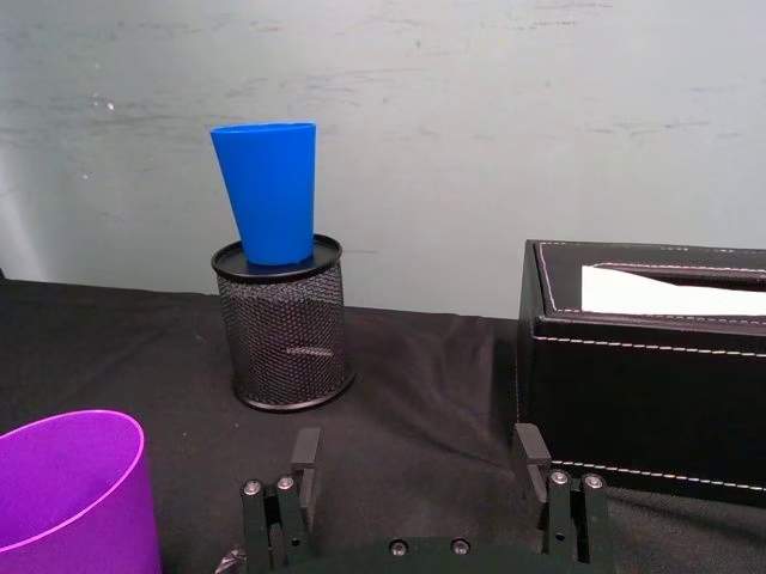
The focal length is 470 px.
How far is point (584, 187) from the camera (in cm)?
65.4
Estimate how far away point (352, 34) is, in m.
0.64
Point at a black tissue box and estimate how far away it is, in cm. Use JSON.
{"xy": [650, 401], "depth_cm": 21.7}
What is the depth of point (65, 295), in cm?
50.3
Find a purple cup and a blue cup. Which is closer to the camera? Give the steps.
Purple cup: at (76, 489), depth ~ 18.4 cm
Blue cup: at (265, 158), depth ~ 26.1 cm
Depths: 18.4 < 26.1
Closer: purple cup
